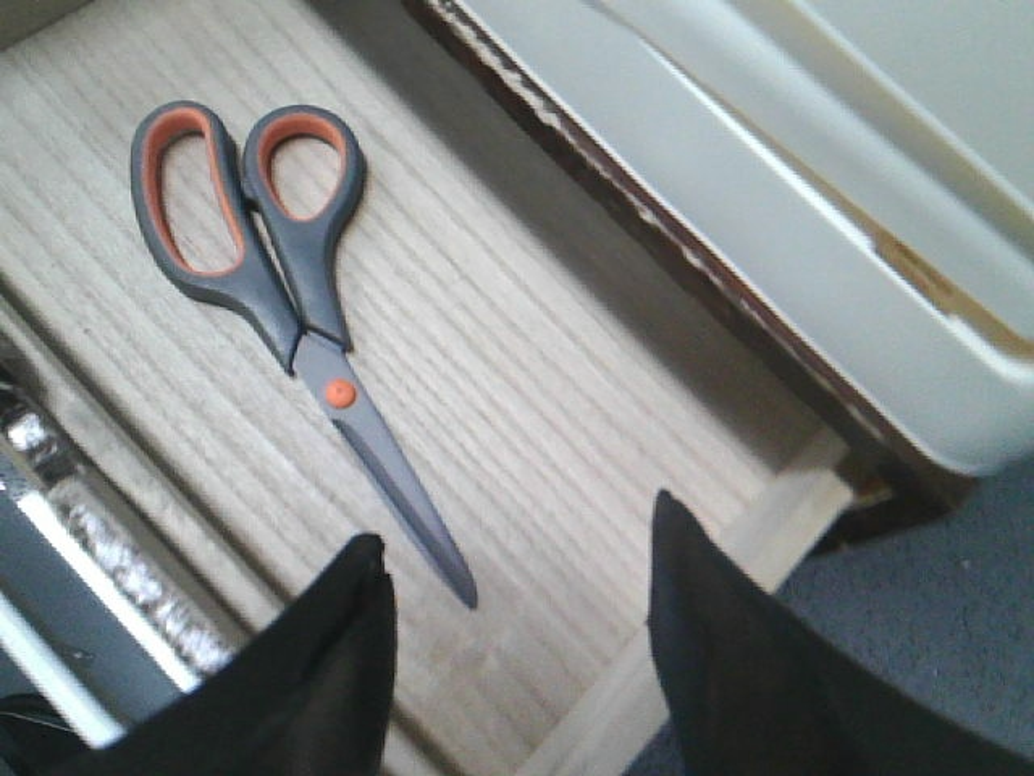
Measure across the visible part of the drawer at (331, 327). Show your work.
Real span: about 29.3 cm
Edge pixels: (34, 36), (643, 633)
Span in the image = sqrt((643 - 34)^2 + (633 - 36)^2) = 853 px
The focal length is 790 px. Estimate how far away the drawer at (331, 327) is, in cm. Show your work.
Distance = focal length * real span / span in the image = 790 * 29.3 / 853 = 27.1 cm
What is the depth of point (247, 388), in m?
0.252
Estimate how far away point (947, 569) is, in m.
0.410
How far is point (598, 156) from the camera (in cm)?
19.7
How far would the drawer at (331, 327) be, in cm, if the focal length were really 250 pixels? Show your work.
Distance = focal length * real span / span in the image = 250 * 29.3 / 853 = 8.6 cm
